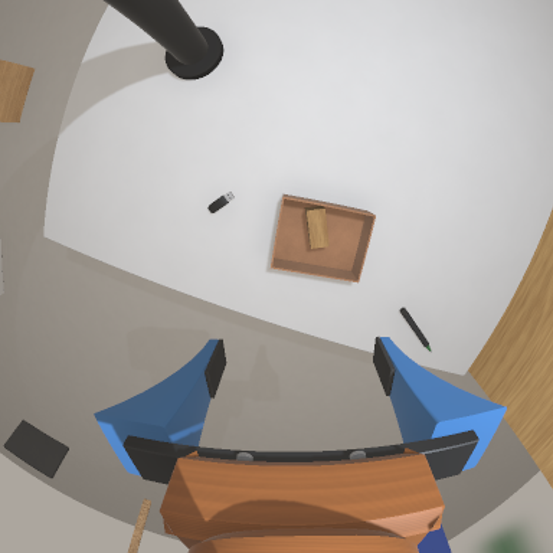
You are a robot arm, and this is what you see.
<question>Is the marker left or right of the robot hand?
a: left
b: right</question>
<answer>b</answer>
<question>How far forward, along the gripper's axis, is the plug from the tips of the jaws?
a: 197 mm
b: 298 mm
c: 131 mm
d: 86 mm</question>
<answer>b</answer>
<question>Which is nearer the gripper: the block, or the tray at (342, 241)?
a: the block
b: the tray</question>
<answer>a</answer>
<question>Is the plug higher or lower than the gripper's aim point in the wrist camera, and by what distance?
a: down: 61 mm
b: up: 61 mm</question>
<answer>b</answer>
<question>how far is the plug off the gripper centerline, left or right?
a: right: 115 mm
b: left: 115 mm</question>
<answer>b</answer>
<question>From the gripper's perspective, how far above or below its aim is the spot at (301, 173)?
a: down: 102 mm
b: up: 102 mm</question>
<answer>b</answer>
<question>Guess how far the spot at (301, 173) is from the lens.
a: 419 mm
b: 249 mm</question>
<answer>a</answer>
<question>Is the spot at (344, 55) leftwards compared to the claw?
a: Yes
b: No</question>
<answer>b</answer>
